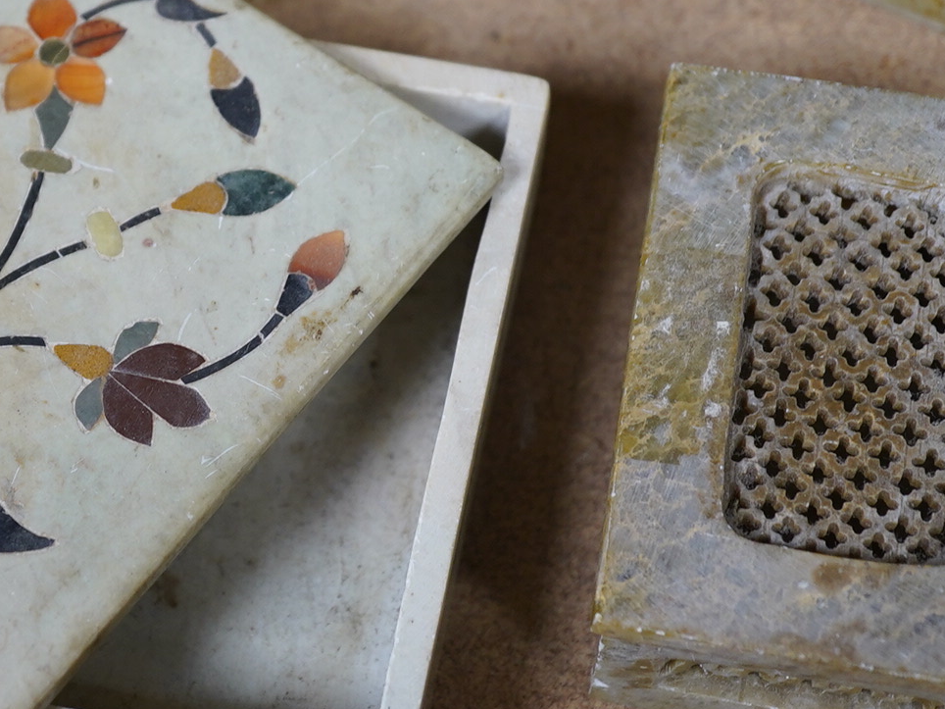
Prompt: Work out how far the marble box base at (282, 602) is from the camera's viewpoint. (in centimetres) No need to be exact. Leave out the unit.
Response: 38

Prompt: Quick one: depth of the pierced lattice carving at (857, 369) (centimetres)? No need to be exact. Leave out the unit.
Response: 35

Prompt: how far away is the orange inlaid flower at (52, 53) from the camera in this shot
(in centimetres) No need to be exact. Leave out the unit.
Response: 38

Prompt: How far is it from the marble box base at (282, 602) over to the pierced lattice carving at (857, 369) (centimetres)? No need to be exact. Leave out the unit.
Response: 10

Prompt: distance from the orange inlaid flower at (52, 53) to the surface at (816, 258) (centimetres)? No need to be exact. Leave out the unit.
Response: 12

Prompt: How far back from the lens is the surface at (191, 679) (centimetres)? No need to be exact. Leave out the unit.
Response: 38

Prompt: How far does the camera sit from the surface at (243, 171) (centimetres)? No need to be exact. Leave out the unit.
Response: 37

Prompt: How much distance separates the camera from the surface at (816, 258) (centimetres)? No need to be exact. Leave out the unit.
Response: 36

